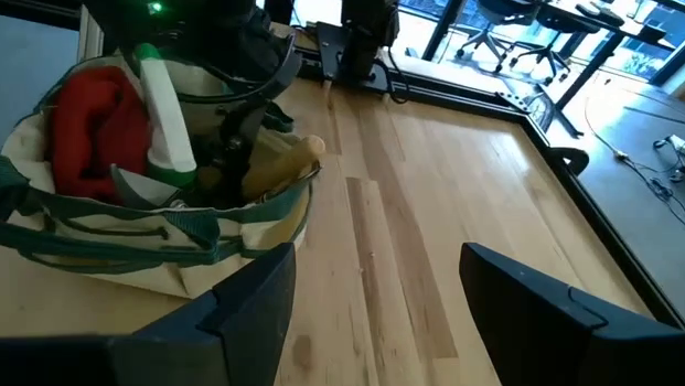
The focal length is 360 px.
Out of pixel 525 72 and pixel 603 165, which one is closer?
pixel 603 165

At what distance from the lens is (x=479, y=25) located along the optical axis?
3.484m

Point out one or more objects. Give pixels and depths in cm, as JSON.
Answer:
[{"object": "wooden handle", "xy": [280, 159], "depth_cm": 25.7}, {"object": "red cloth", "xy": [88, 117], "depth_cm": 21.4}]

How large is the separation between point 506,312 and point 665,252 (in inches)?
113.88

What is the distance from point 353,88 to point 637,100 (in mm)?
4784

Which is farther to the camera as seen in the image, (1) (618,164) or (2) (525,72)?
(2) (525,72)

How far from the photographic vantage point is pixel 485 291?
9.0 centimetres

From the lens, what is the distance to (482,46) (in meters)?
3.629

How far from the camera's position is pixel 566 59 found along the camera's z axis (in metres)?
3.634

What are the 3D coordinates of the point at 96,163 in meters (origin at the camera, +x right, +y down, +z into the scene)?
(-0.145, -0.017, 0.213)

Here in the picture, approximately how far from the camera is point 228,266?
0.246 meters

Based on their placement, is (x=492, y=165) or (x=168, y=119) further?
(x=492, y=165)

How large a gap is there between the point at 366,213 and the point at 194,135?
0.223 meters

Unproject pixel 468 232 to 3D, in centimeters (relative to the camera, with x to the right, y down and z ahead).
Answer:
(16.6, 5.1, 46.5)

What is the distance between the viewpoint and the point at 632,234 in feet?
7.157

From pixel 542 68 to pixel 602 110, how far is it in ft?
2.390

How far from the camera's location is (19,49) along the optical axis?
44.5 cm

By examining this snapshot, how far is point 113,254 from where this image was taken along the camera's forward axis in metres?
0.200
